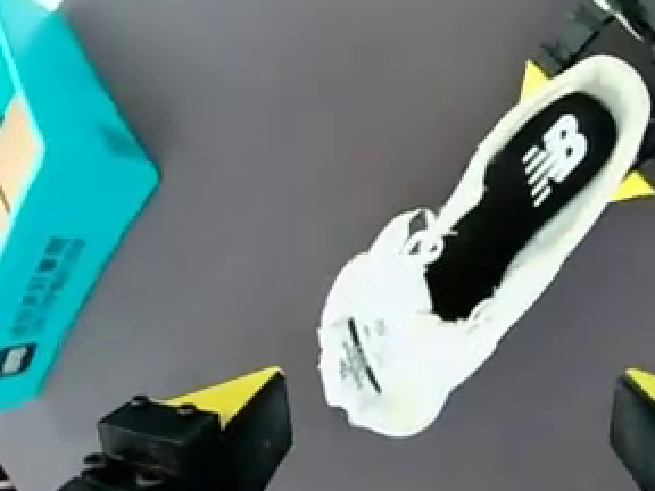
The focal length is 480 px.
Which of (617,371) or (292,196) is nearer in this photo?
(617,371)

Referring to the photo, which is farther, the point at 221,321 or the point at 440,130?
the point at 221,321

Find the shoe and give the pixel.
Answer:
[485, 244]

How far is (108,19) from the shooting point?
0.47 meters

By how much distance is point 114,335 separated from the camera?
46.0cm

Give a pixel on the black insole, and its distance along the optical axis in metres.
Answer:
[517,205], 0.291 metres

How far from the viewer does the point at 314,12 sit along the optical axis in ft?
1.24

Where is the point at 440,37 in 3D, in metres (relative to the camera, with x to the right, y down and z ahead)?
(0.082, -0.162, 0.342)

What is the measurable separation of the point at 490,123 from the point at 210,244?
0.829 ft

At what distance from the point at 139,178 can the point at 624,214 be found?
0.40m

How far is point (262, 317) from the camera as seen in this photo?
0.40 m

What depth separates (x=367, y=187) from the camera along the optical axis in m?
0.36

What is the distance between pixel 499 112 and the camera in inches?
12.89

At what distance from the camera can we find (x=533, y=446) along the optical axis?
324 mm

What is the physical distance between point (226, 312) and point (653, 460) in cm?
36.6

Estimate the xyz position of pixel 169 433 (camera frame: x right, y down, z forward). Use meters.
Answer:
(-0.030, 0.034, 0.080)

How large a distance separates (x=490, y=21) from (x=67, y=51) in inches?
16.98

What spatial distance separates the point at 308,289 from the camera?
0.38 m
